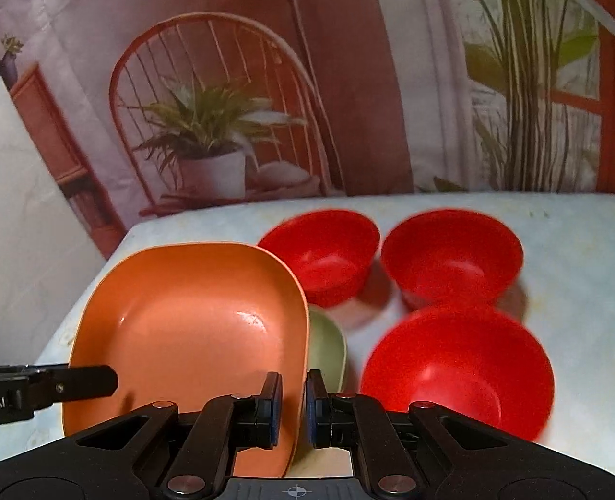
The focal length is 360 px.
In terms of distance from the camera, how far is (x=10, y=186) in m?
0.745

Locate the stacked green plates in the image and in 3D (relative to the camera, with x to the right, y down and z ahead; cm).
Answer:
(326, 349), at (1.4, 7.4, 26.1)

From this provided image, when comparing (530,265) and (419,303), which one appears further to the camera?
(530,265)

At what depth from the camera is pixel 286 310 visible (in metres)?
0.171

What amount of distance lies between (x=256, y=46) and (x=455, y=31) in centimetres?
26.1

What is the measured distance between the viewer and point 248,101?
0.500m

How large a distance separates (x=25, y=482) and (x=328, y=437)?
2.98 inches

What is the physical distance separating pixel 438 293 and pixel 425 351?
0.270ft

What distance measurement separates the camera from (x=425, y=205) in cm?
41.5

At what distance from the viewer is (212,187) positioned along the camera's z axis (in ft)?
2.052

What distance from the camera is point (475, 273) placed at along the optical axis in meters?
0.296

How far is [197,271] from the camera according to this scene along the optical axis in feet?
0.604

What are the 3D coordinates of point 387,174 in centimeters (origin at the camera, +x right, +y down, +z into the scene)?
(11.9, -11.5, 52.1)

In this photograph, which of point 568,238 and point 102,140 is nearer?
point 568,238

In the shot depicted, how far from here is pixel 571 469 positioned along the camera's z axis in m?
0.046

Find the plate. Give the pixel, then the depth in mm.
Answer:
(194,334), 174 mm

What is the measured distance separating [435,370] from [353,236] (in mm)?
149

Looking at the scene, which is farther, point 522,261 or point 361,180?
point 361,180

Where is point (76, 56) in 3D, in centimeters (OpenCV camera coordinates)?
(-42.3, -38.3, 50.0)
